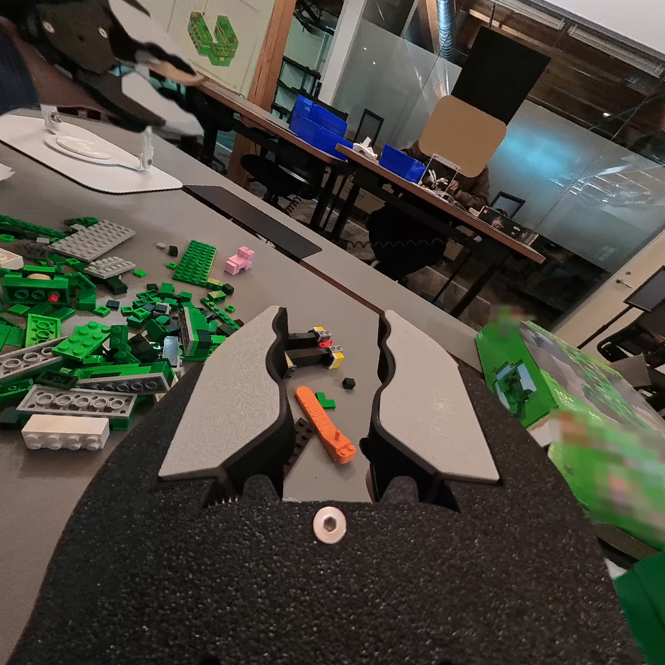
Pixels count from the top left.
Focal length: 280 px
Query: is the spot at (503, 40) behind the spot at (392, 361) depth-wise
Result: yes
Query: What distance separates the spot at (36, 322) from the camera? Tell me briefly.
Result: The camera sees the spot at (36, 322) at a depth of 18.9 centimetres.
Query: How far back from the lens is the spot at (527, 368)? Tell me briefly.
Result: The spot at (527, 368) has a depth from the camera of 33.9 centimetres.
